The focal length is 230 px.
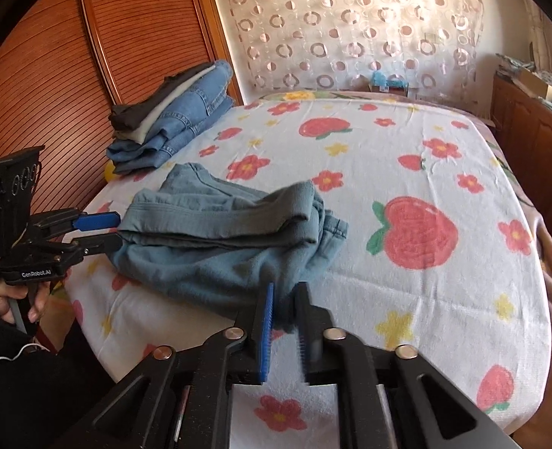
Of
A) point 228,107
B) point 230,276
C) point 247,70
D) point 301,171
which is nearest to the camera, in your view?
point 230,276

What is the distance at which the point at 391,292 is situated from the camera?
14.2 centimetres

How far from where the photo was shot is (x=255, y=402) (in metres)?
0.12

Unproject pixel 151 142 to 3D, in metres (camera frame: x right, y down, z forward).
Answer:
(-0.199, -0.133, 0.346)

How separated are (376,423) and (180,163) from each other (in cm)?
38.2

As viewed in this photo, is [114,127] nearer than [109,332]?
No

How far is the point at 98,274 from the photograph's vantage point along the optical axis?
0.23 metres

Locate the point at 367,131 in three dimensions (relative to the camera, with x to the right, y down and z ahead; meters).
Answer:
(0.118, -0.123, 0.293)

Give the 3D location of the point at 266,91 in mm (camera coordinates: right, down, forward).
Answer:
(-98, -1262, 2118)

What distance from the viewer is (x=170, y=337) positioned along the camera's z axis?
0.522 feet

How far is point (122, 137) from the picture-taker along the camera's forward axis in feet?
1.19

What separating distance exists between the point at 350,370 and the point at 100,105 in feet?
3.49

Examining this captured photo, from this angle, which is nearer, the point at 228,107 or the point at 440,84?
the point at 228,107

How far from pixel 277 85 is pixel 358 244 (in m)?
2.27

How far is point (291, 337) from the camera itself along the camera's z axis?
139 mm

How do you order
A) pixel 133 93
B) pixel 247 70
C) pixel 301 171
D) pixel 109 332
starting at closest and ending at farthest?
pixel 109 332 → pixel 301 171 → pixel 133 93 → pixel 247 70

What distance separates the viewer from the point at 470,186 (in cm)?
18.8

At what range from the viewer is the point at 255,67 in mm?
1960

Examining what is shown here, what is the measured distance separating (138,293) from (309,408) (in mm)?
172

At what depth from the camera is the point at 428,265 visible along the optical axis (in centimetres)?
14.6

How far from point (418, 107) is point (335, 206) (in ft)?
0.99

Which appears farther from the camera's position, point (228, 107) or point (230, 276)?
point (228, 107)

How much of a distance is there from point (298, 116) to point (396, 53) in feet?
5.85
